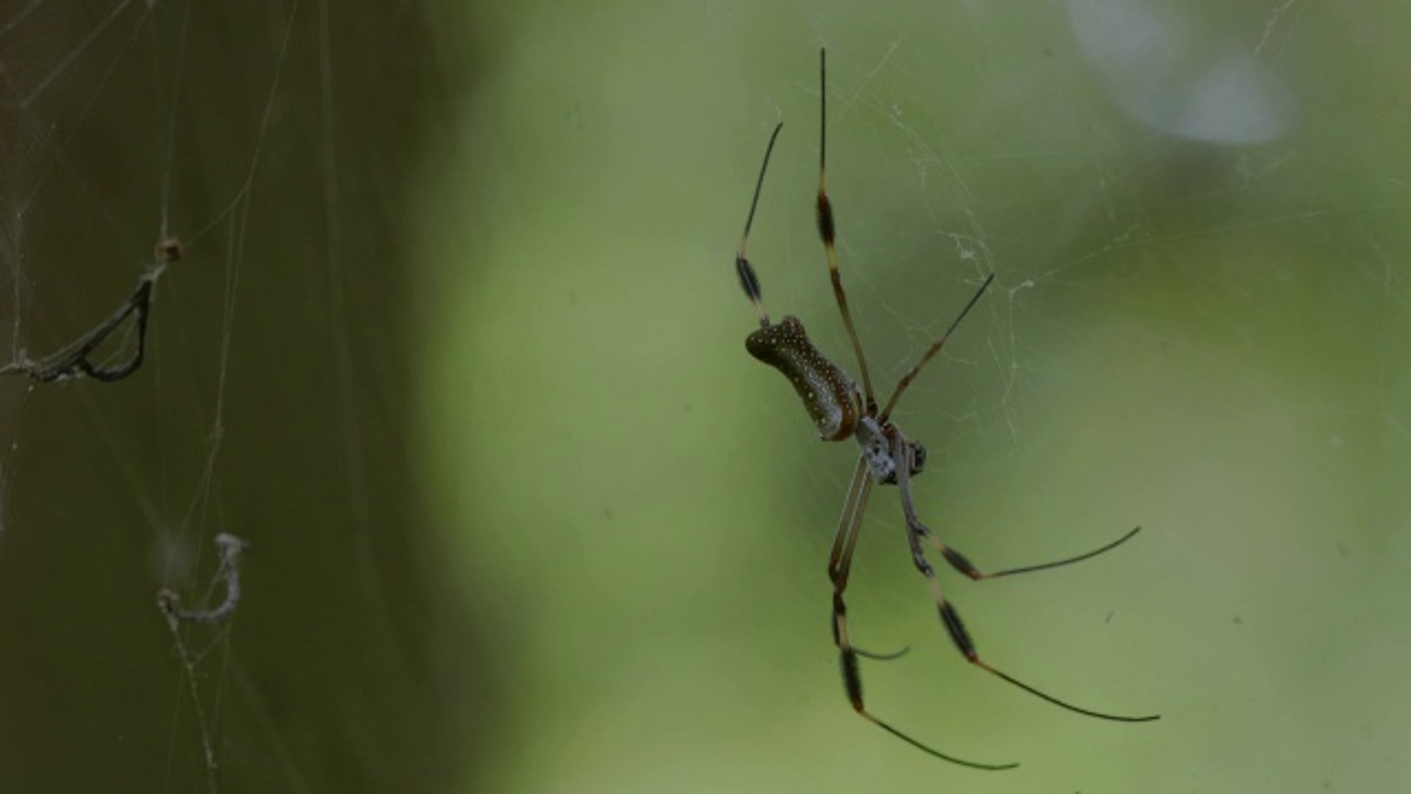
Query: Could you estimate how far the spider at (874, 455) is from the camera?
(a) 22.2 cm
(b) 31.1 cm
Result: b
